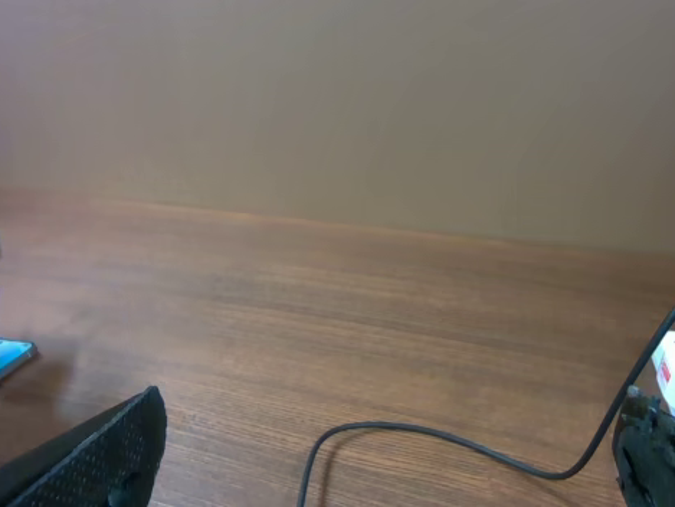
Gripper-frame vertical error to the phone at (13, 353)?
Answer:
down 6.7 inches
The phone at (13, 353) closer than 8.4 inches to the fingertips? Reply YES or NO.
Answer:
NO
